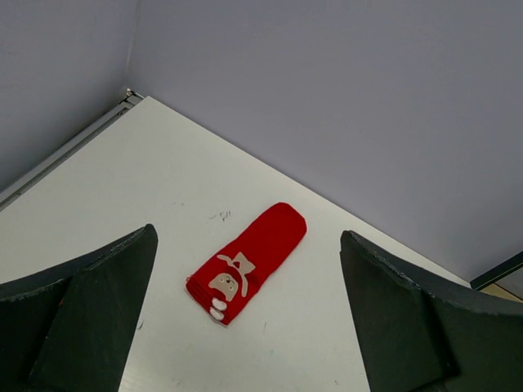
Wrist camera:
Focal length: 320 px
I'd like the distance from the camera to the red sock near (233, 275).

469 millimeters

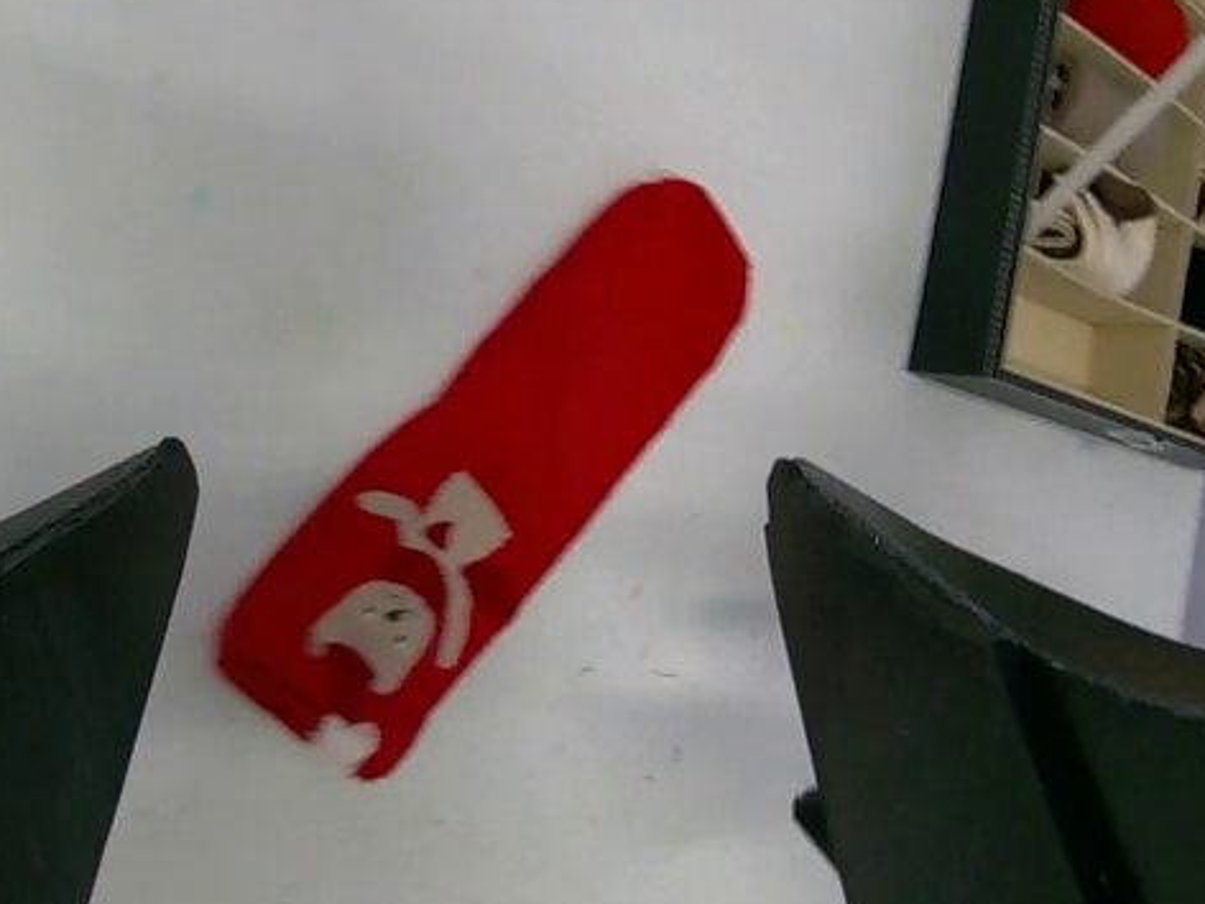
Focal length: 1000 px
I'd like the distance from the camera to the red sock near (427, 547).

354 millimeters

